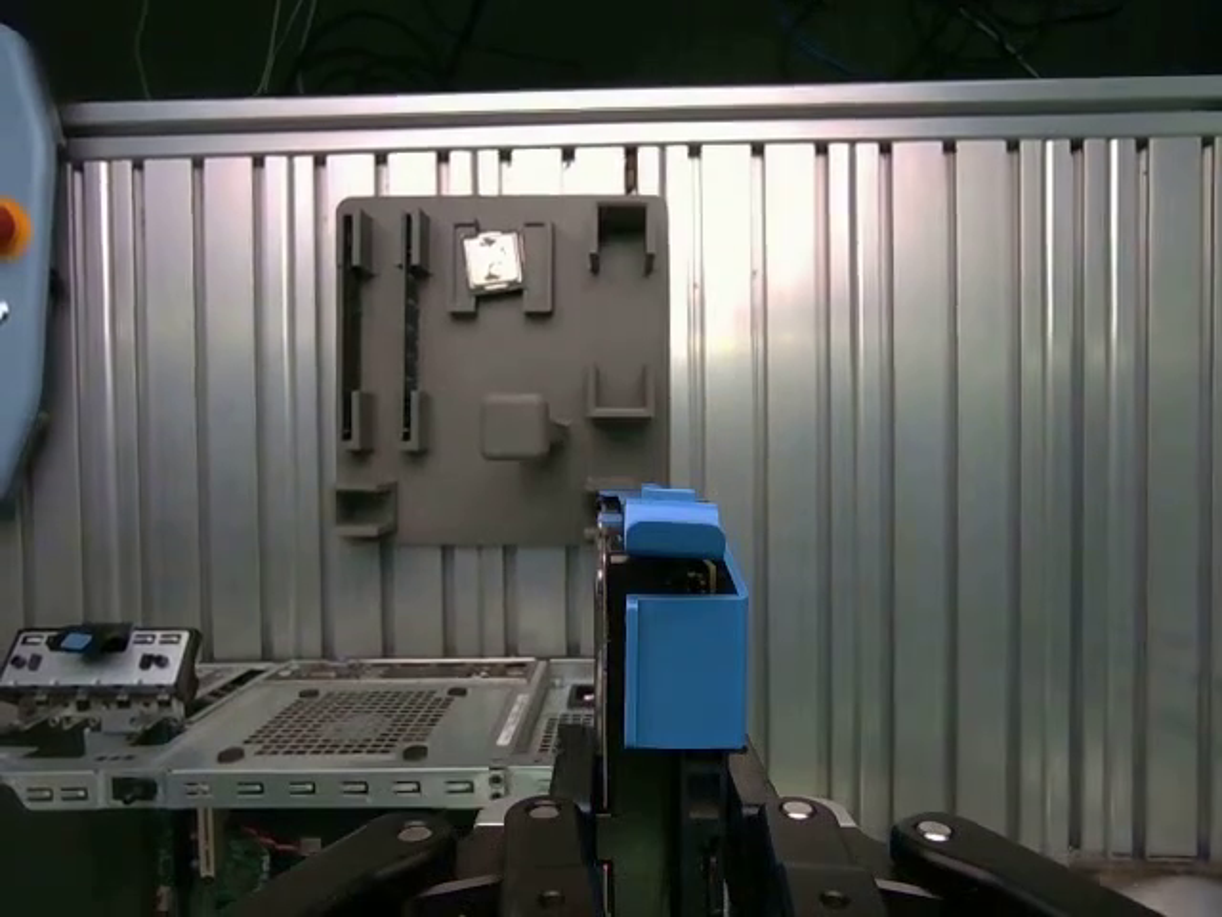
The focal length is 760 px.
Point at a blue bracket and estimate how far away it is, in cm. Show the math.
Position in the image: (684, 640)
Endpoints: (627, 619), (747, 618)
Apparent span = sqrt((747 - 627)^2 + (619 - 618)^2) = 120 px
True span: about 1.9 cm
Distance from the camera = focal length * true span / apparent span = 760 * 1.9 / 120 = 12.0 cm
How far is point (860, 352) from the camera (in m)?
0.473
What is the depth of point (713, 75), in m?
1.302
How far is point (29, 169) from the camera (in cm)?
44.8
